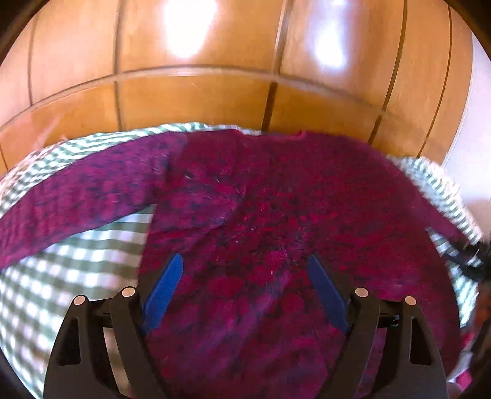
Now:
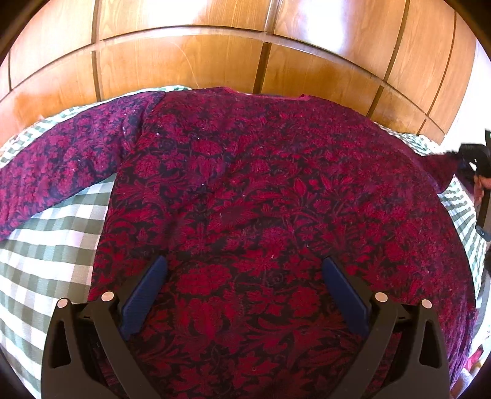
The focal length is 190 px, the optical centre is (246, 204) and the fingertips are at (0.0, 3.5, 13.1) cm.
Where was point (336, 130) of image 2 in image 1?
[327, 169]
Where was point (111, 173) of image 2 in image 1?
[147, 205]
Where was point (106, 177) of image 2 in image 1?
[143, 208]
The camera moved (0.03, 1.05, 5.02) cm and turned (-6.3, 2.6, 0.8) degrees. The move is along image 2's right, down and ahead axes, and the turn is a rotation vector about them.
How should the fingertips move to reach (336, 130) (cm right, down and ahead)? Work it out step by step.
Match in image 1: (327, 169)
Lens distortion: too large to triangulate
Depth ≈ 18.7 cm
Right of the camera ≈ 10.2 cm
Down from the camera ≈ -8.3 cm
Offset = (right, down, depth) - fingertips = (10.2, -8.3, 18.7) - (0.0, 3.5, 13.1) = (10.2, -11.8, 5.6) cm
Would closing now pinch that exact spot? no
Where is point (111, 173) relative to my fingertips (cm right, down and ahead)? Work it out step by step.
Match in image 1: (147, 205)
Lens distortion: too large to triangulate
Depth ≈ 14.0 cm
Right of the camera ≈ -12.3 cm
Down from the camera ≈ -2.9 cm
Offset = (right, down, depth) - fingertips = (-12.3, -2.9, 14.0) - (0.0, 3.5, 13.1) = (-12.3, -6.4, 0.9) cm
Would closing now pinch that exact spot? no
